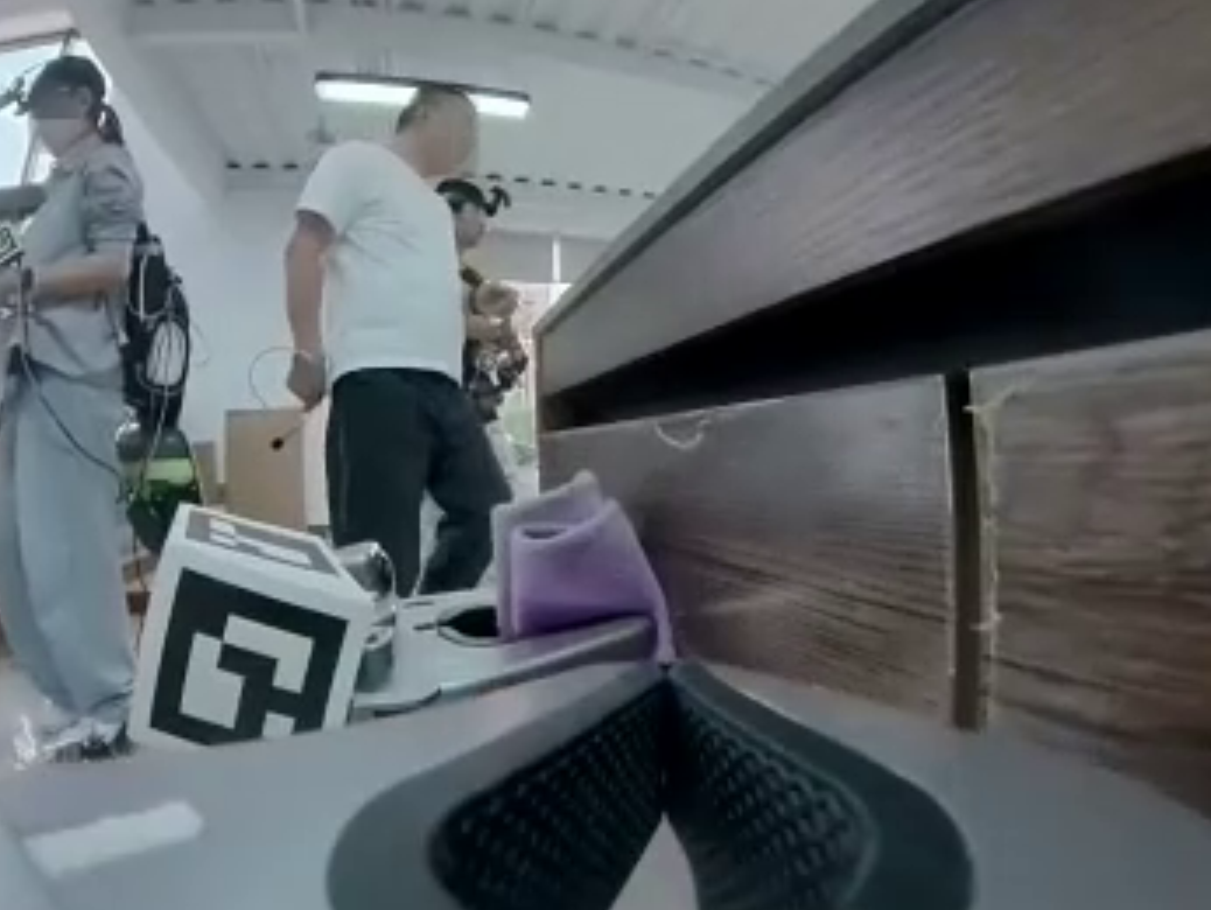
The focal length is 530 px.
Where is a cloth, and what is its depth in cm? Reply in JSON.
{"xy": [579, 565], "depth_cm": 21.2}
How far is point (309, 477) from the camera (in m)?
3.54
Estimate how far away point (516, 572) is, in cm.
20.7
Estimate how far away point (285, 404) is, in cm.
359.0
